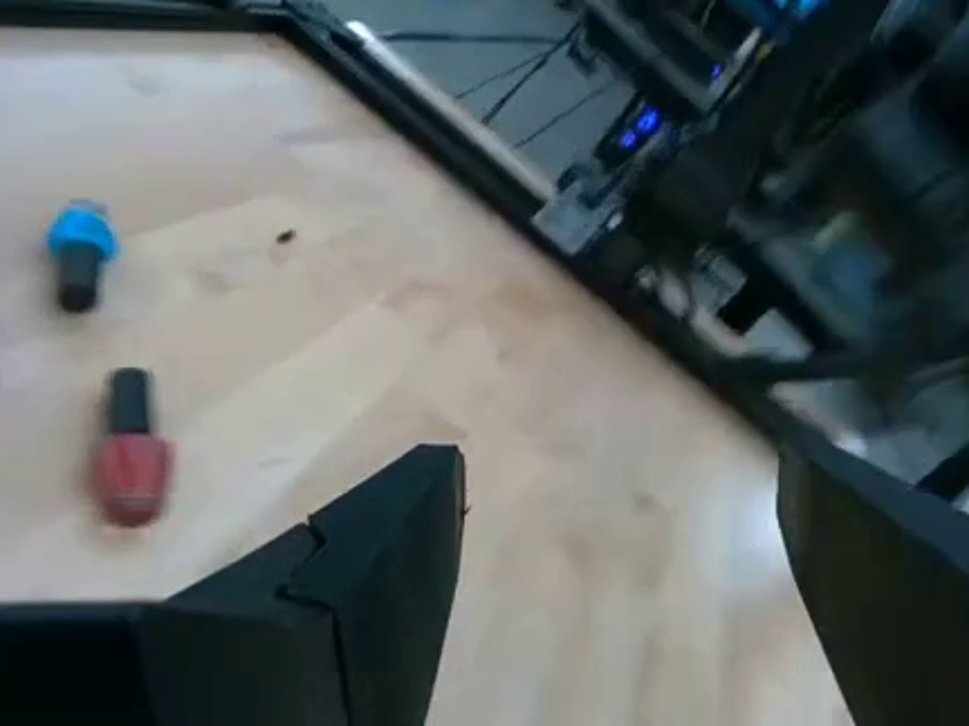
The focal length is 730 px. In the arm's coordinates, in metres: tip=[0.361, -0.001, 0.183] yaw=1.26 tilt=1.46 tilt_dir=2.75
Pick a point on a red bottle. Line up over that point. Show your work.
Red bottle: at (128, 469)
Spot straight below the gripper: below the picture
Offset right in the picture: about -0.069 m
Offset up in the picture: about 0.108 m
Picture right, in the arm's axes = (cos(yaw), sin(yaw)) = (cos(1.26), sin(1.26)) = (0.306, 0.952)
Picture up, in the arm's axes = (-sin(yaw), cos(yaw)) = (-0.952, 0.306)
Move = offset right * picture right + offset up * picture up = -0.069 * (0.306, 0.952) + 0.108 * (-0.952, 0.306) = (-0.124, -0.033) m
Goal = tip + move = (0.361, -0.001) + (-0.124, -0.033) = (0.237, -0.034) m
Length of the move = sqrt((-0.124)^2 + (-0.033)^2) = 0.128 m
Already lined up (within 0.02 m)? 0.128 >= 0.02, so no
